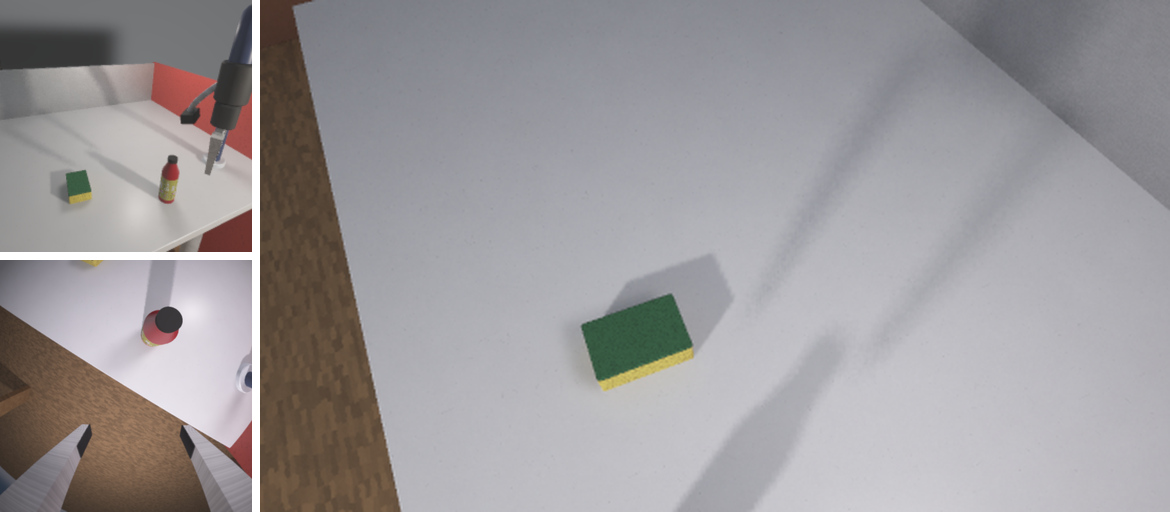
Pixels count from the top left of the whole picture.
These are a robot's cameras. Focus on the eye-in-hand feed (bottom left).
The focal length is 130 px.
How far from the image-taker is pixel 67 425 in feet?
4.338

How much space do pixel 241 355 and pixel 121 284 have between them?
374 mm

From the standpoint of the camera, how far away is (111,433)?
1299 millimetres

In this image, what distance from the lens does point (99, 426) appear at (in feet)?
4.230

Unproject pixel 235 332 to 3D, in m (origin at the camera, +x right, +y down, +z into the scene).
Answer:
(0.300, -0.152, 0.252)

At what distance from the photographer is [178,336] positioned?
275mm

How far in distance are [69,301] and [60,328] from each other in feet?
0.246

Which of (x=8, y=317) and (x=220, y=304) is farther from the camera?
(x=8, y=317)

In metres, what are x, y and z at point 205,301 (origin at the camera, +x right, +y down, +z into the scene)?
(0.195, -0.216, 0.243)

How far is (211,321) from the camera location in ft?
0.835

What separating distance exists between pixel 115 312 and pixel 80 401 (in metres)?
1.097

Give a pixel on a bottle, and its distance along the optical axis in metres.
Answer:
(164, 323), 0.127 metres

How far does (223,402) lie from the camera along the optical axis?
1.009 ft

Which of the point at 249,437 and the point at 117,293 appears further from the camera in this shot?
the point at 249,437

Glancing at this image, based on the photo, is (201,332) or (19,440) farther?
(19,440)

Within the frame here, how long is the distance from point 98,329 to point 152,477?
73.78 inches

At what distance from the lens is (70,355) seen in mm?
1121

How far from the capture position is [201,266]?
211mm
